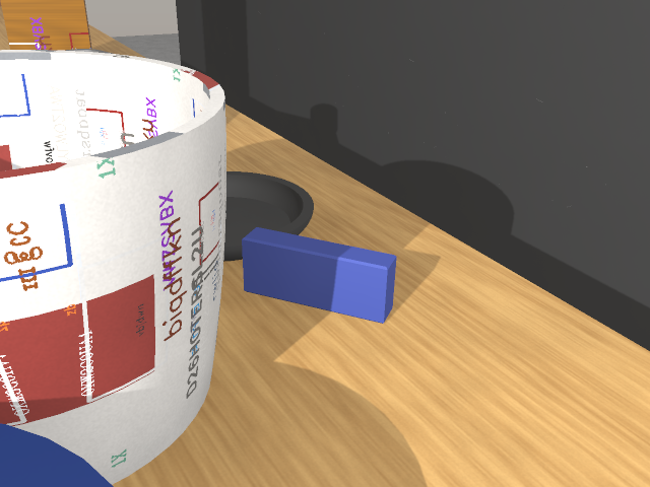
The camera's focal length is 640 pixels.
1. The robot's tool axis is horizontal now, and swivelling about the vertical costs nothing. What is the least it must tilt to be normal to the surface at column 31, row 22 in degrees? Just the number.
0
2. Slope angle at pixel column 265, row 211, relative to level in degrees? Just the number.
0
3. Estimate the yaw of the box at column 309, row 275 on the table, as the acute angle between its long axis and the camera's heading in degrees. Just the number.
68
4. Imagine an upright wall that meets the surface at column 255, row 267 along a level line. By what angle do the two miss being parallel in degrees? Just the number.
0
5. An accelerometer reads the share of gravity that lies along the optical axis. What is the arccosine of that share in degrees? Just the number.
63
